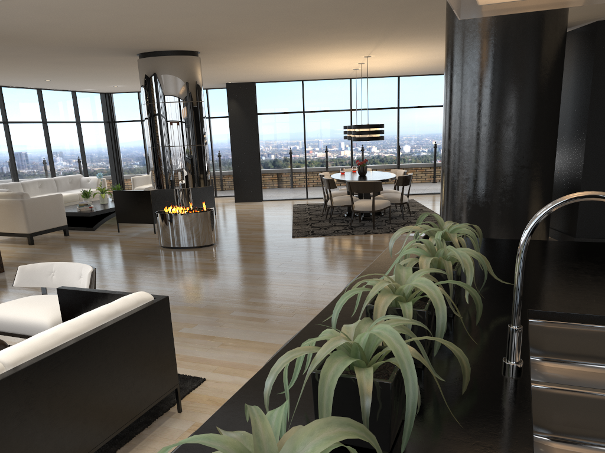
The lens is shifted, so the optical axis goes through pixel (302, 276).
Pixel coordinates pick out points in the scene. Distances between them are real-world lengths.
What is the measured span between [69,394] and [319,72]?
945cm

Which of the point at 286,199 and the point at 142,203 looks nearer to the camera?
the point at 142,203

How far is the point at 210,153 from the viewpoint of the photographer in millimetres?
13585

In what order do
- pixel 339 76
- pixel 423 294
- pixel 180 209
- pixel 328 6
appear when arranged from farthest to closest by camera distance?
1. pixel 339 76
2. pixel 180 209
3. pixel 328 6
4. pixel 423 294

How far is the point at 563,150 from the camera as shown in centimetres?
706

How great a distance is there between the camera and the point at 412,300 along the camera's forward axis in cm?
127

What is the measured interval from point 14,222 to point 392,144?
321 inches

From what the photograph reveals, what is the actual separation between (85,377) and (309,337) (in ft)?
4.75

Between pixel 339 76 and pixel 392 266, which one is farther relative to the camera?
pixel 339 76

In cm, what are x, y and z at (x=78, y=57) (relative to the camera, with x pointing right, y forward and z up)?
(-313, 727, 306)

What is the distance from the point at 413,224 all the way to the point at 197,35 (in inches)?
180

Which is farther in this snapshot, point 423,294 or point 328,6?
point 328,6

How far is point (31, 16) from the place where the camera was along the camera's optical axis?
4.75m

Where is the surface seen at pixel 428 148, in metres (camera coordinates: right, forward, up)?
(2.98, 12.37, 3.04)

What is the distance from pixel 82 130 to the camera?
41.2 ft

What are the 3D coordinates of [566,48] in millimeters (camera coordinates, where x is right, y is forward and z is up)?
(3484, 6888, 3020)

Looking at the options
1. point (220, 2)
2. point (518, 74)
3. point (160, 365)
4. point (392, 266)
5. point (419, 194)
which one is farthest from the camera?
point (419, 194)

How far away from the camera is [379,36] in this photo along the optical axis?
6595 millimetres

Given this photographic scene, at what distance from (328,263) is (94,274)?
3182 millimetres

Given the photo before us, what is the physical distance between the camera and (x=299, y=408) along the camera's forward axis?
1103 mm

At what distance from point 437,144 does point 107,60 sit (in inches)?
301

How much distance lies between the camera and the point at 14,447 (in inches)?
82.9

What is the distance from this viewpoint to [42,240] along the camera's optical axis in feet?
29.2
